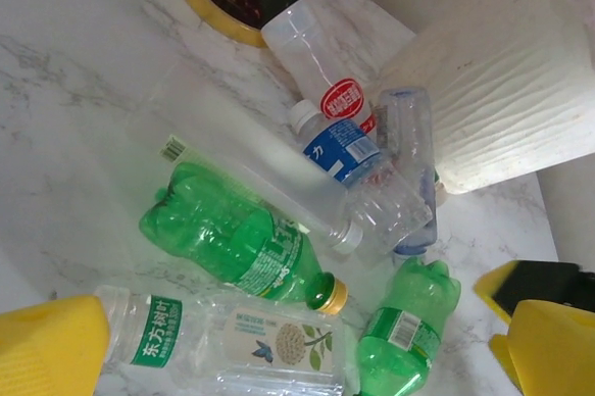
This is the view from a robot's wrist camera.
Operator: How far apart sideways are the gripper tips and the green bottle at [401, 339], and in what direction? A rough figure will do.
Robot: 0.08 m to the right.
Operator: How far is the green bottle at [401, 339] beyond where the jaws currently end, along the gripper axis? A rough figure will do.
Robot: Roughly 0.16 m ahead of the tips.
Operator: Wrist camera view: which way, up or down, to aim the gripper at the green bottle at [401, 339]?
Robot: Down, in the image.
Operator: Suppose you drive the end effector forward by 0.2 m. Would you still come up short of the green label at [165, 310]?
Robot: no
